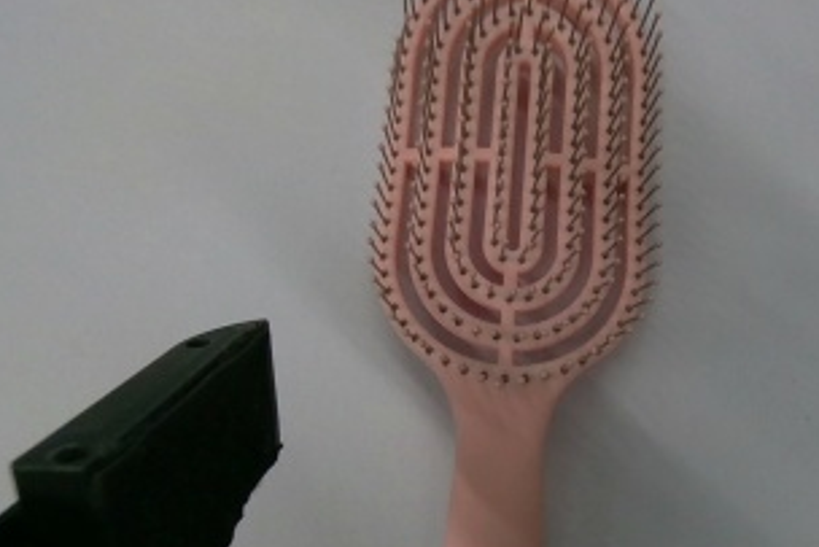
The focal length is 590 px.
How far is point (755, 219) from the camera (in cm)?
16.3
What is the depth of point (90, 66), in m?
0.166
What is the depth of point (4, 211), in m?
0.160
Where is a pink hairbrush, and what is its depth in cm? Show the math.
Location: (515, 206)
Edges: (383, 296), (647, 296)
Span in pixels = 647 - 383 = 264 px
Actual span: about 6.7 cm
Distance = focal length * actual span / span in pixels = 590 * 6.7 / 264 = 15.0 cm
